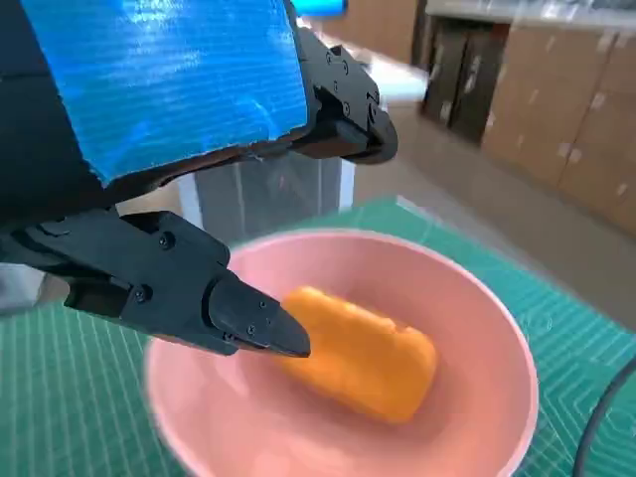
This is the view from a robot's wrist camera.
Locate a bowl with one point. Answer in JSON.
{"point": [503, 337]}
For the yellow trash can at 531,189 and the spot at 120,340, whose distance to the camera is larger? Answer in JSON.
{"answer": null}
